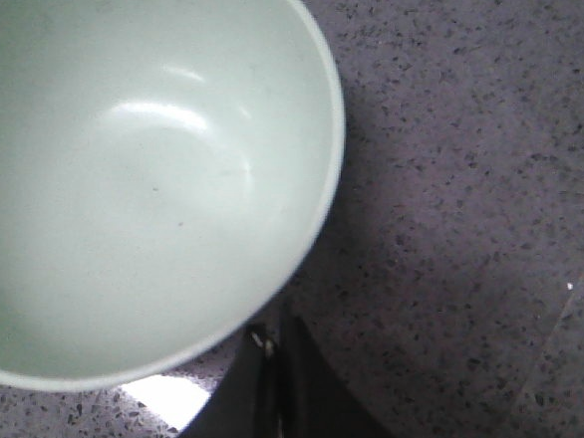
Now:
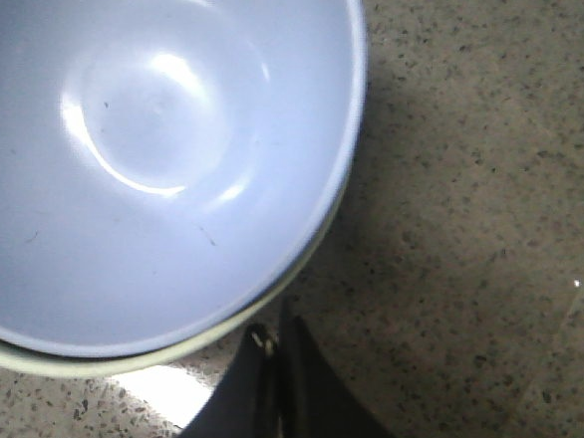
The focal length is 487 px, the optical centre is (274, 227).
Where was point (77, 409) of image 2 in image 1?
[71, 414]
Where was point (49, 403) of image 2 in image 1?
[43, 408]
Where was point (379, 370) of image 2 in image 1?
[373, 374]
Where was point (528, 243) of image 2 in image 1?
[521, 246]
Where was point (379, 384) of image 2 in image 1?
[373, 388]
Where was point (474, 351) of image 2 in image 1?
[468, 354]
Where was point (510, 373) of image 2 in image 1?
[503, 376]
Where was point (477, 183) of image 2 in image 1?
[471, 186]
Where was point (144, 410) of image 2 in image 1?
[137, 415]
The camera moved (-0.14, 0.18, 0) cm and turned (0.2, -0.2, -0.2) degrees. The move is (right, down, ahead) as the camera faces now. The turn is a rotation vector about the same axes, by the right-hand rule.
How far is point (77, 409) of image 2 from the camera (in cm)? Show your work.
Same point in image 1: (71, 414)
Lens distortion: small
Without the rotation = (71, 414) rotated by (-0.2, 0.2, 0.2) degrees = (72, 415)
Shift in y = 415 − 409 = 6 px, too small to triangulate
Depth ≈ 16.1 cm
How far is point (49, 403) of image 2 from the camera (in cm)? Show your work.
Same point in image 1: (43, 408)
Lens distortion: small
Without the rotation = (43, 408) rotated by (-0.2, 0.2, 0.2) degrees = (44, 409)
Shift in y = 409 − 403 = 6 px, too small to triangulate
Depth ≈ 16.3 cm
